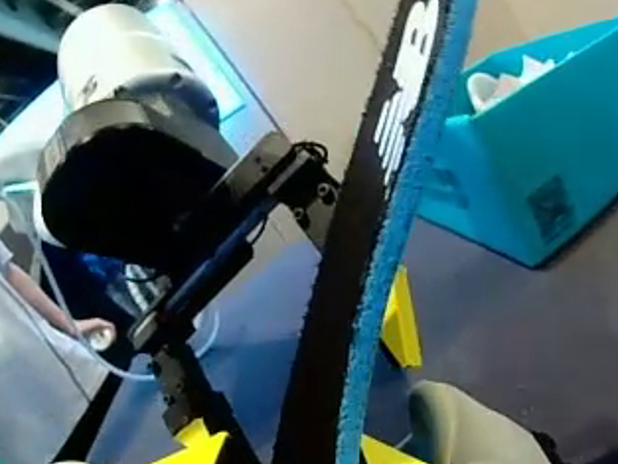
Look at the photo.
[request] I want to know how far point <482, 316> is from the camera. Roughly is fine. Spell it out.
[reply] thirty-two centimetres
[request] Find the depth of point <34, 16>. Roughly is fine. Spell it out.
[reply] four hundred thirteen centimetres
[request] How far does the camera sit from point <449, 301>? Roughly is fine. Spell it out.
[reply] thirty-seven centimetres
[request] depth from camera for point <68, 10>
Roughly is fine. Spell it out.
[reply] four hundred forty-one centimetres
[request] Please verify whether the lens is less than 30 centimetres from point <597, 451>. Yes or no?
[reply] yes
